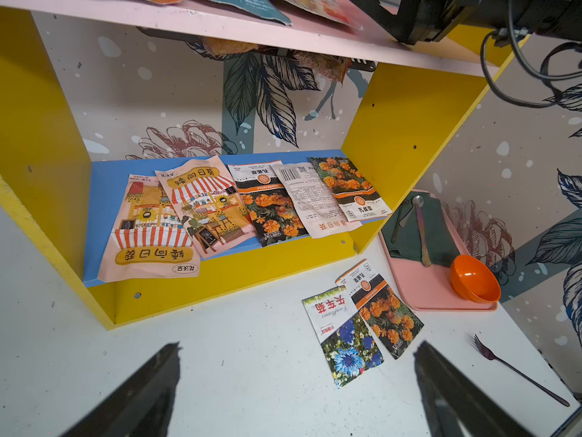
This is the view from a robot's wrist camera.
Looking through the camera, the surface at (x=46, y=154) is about 246 millimeters away.
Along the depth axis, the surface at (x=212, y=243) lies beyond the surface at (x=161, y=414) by 262 millimeters.
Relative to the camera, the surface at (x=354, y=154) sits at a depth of 558 millimeters.
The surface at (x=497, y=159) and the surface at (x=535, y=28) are 643 millimeters apart.
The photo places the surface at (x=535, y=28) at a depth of 150 millimeters.
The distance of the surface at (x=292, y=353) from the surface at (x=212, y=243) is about 232 millimeters.
